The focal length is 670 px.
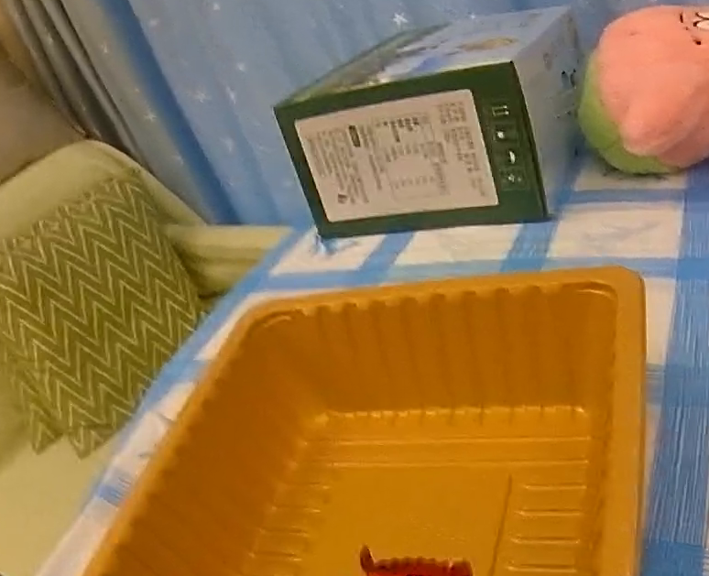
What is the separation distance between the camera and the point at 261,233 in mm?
1217

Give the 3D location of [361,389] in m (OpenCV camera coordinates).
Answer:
(0.004, 0.056, 0.378)

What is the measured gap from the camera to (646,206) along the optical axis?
0.483m

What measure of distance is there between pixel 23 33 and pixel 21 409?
34.11 inches

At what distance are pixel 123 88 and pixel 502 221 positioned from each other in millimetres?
1075

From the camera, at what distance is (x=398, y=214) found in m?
0.559

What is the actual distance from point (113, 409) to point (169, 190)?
523mm

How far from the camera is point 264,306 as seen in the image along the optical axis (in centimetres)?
38.8

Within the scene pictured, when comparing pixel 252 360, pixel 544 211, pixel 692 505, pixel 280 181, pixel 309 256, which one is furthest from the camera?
pixel 280 181

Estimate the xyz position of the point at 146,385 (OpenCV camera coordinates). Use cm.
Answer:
(-37.2, 16.1, 117.6)

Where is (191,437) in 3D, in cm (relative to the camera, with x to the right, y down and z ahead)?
(-7.8, 6.9, 31.7)

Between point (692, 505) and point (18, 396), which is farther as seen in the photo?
point (18, 396)

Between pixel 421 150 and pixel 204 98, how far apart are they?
0.880m

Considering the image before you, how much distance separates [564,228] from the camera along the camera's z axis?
1.609 ft

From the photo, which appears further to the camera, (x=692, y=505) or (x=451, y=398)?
(x=451, y=398)

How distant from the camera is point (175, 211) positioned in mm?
1424

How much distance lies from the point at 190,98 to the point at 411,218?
0.892m

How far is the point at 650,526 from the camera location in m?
0.255

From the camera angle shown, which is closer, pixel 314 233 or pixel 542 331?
pixel 542 331

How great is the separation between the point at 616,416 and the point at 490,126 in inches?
11.86

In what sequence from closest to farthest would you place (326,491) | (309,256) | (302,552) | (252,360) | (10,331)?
1. (302,552)
2. (326,491)
3. (252,360)
4. (309,256)
5. (10,331)

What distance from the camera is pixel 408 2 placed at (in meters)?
0.875

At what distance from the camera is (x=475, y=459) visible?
32.3 cm
